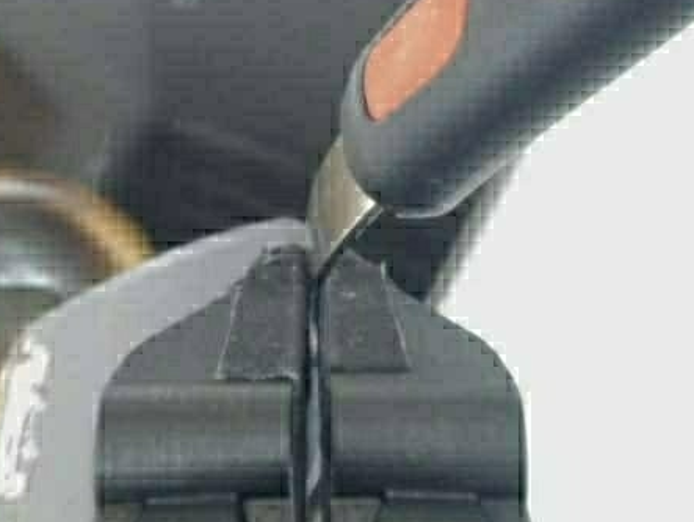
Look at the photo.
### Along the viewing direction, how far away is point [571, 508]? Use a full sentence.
Point [571, 508] has a depth from the camera of 29.8 centimetres.

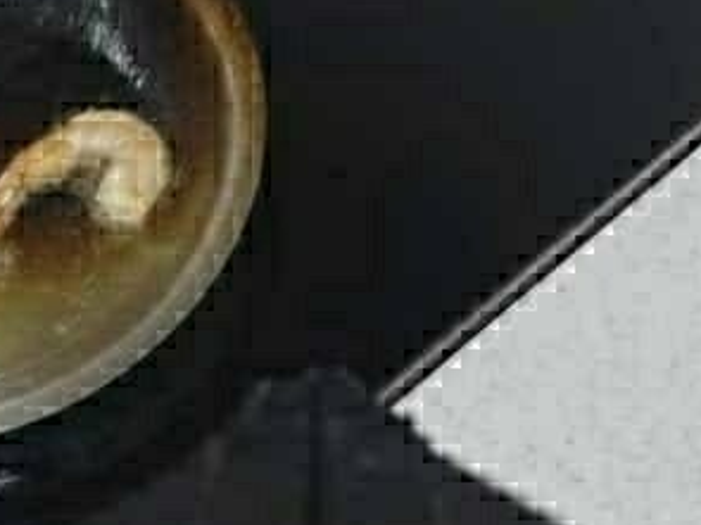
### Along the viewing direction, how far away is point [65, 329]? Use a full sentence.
Point [65, 329] has a depth from the camera of 43.5 centimetres.

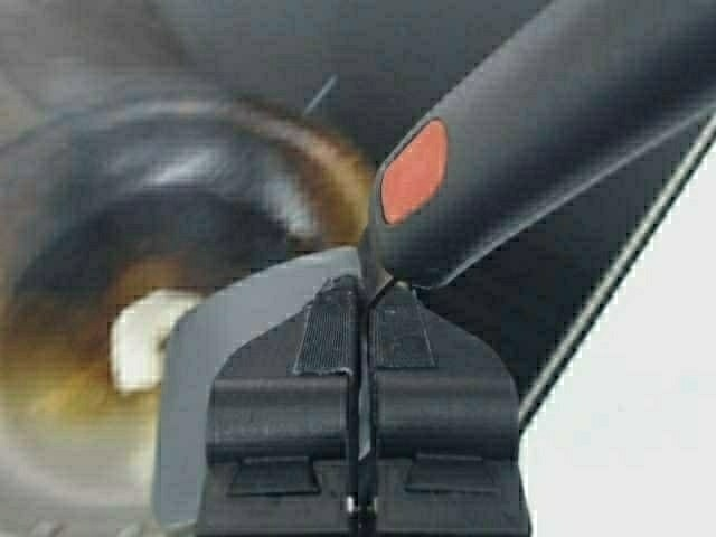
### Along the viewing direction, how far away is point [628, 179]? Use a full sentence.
Point [628, 179] has a depth from the camera of 26.3 centimetres.

